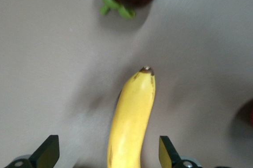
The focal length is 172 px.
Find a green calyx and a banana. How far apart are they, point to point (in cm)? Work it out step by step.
Green calyx: pixel (111, 1), depth ≈ 16.7 cm
Banana: pixel (132, 122), depth ≈ 17.3 cm
Offset in the image plane ≈ 12.2 cm
Depth offset = 17.3 − 16.7 = 0.6 cm
Distance = √(offset in the image plane² + depth offset²) = √(12.2² + 0.6²) = 12.2 cm
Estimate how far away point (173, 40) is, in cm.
19.8
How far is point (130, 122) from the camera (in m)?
0.174
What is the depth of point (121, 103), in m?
0.181
